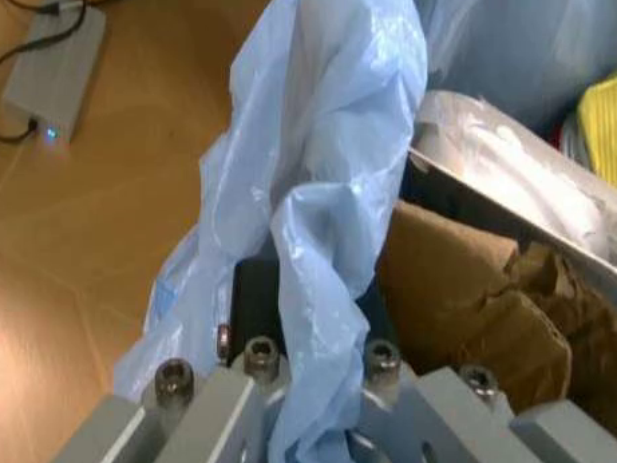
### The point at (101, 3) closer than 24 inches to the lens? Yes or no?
no

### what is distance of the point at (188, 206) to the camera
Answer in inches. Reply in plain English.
From the viewpoint of this photo, the point at (188, 206) is 39.2 inches away.

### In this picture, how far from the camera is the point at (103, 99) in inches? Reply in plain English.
The point at (103, 99) is at a depth of 38.1 inches.

